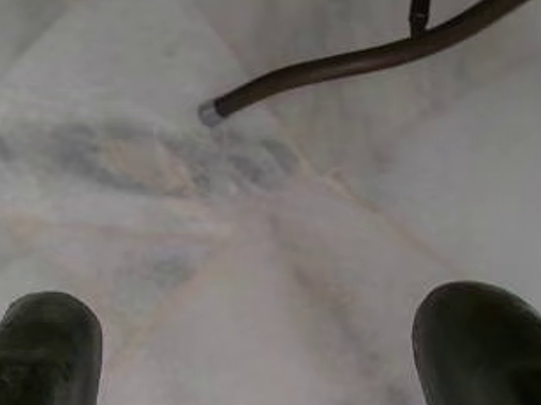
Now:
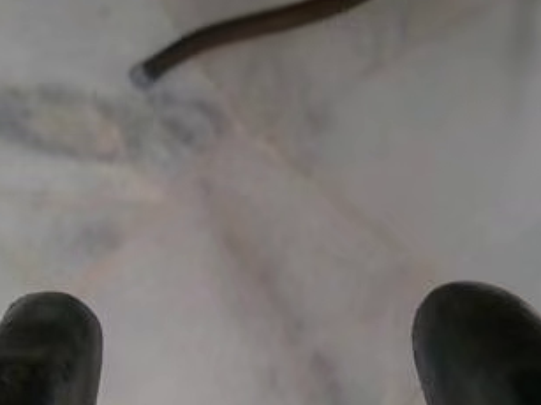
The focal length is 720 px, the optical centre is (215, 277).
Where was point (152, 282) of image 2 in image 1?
[224, 315]
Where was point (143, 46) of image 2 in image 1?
[211, 86]
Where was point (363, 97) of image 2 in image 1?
[427, 137]
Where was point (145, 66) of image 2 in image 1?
[215, 105]
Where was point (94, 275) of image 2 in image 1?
[166, 308]
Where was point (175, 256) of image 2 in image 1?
[247, 289]
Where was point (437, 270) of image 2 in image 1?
hidden
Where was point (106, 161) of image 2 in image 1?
[176, 196]
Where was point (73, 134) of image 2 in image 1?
[142, 170]
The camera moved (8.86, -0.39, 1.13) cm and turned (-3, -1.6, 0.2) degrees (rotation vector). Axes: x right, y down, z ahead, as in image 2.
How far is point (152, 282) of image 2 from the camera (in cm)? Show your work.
Match in image 1: (224, 315)
Lens distortion: small
Without the rotation = (224, 315) rotated by (3, 1.6, -0.2) degrees = (244, 277)
Disparity in x = 244 - 152 = 92 px
Pixels from centre = 244 - 215 = 29 px
Depth = (focal length × move right - pixels from centre × move ahead) / disparity = (720 × 8.86 - 29 × 1.13) / 92 = (6379.2 - 32.77) / 92 = 6346.43 / 92 = 69.0 cm
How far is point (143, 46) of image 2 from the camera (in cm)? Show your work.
Match in image 1: (211, 86)
Lens distortion: small
Without the rotation = (211, 86) rotated by (3, 1.6, -0.2) degrees = (230, 45)
Disparity in x = 230 - 143 = 87 px
Pixels from centre = 230 - 215 = 15 px
Depth = (focal length × move right - pixels from centre × move ahead) / disparity = (720 × 8.86 - 15 × 1.13) / 87 = (6379.2 - 16.95) / 87 = 6362.25 / 87 = 73.1 cm
